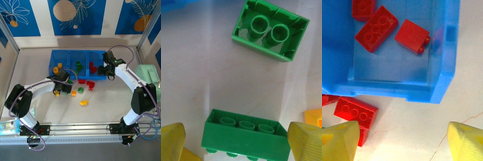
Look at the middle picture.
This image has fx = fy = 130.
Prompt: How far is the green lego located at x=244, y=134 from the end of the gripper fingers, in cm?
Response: 0.6cm

